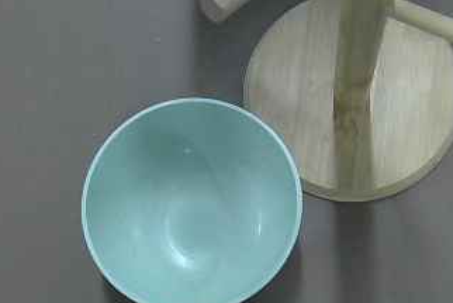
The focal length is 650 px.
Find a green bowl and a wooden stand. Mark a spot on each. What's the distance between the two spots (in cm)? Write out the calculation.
Green bowl: at (192, 203), depth ≈ 44.8 cm
Wooden stand: at (356, 88), depth ≈ 41.4 cm
Gap in the image plane ≈ 13.0 cm
Depth gap = 44.8 - 41.4 = 3.4 cm
Total distance = sqrt(gap in the image plane^2 + depth gap^2) = sqrt(13.0^2 + 3.4^2) = 13.4 cm
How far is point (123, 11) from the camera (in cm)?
48.6
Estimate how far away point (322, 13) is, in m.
0.466
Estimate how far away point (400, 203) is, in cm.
44.9
